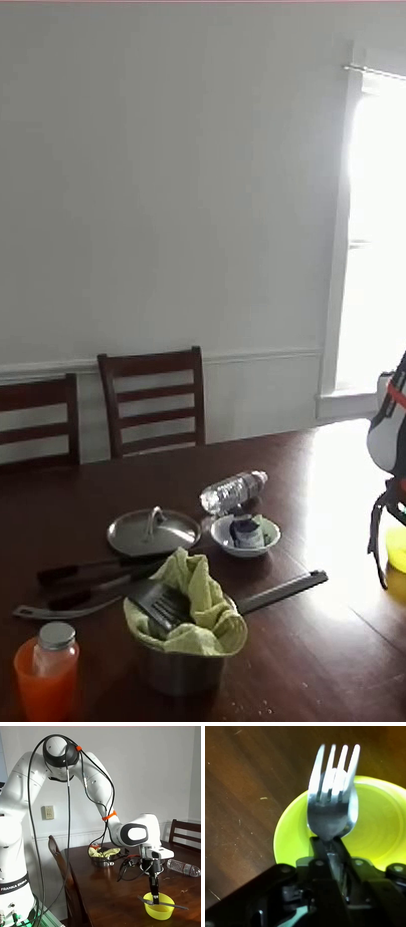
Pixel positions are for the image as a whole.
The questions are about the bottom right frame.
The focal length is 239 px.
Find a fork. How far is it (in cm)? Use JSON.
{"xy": [328, 811], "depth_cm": 15.9}
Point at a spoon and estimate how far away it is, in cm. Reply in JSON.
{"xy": [354, 805], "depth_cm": 16.4}
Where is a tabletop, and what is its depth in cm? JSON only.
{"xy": [225, 792], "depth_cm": 23.0}
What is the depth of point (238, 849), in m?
0.260
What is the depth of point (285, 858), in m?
0.200
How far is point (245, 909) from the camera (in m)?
0.092
